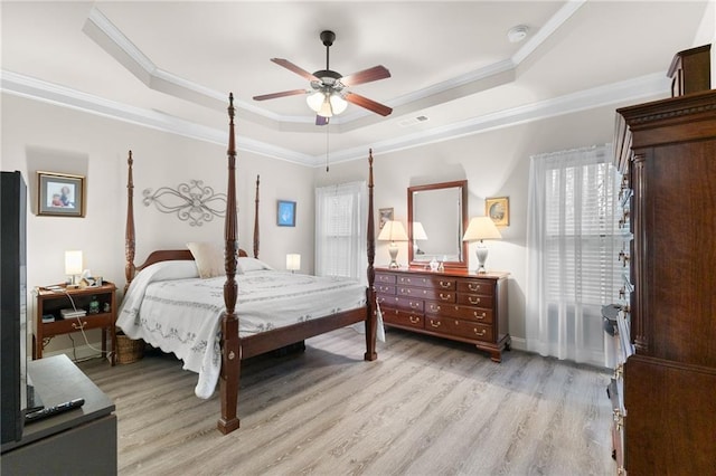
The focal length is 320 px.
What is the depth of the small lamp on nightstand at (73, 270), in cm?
307.2
